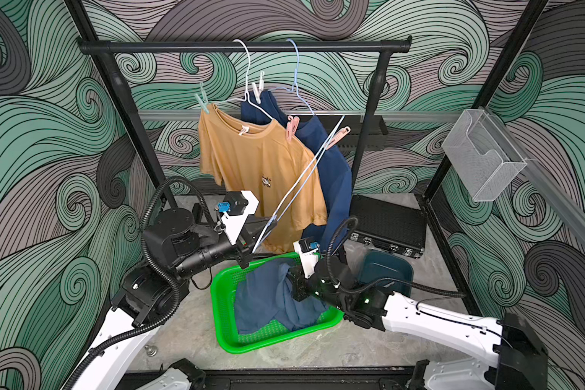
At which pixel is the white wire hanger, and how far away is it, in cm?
(247, 98), 62.9 cm
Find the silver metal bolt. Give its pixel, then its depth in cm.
(151, 351), 80.5 cm
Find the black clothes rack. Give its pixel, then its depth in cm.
(108, 50), 54.9 cm
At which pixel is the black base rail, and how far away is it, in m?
(360, 387), 0.764 m
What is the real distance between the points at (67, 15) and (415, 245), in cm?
124.7
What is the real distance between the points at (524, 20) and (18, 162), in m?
1.293
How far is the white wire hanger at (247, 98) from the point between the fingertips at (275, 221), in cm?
29.5
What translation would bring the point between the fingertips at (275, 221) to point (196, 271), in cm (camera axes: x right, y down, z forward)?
-13.0, 8.4, -8.1
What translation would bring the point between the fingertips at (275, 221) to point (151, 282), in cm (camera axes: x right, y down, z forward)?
-18.2, 9.0, -13.4
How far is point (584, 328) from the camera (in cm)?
63.2
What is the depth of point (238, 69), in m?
0.874
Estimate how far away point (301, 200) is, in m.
0.704
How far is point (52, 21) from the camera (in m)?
0.681
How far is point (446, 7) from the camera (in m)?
0.743
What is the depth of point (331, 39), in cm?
80.9
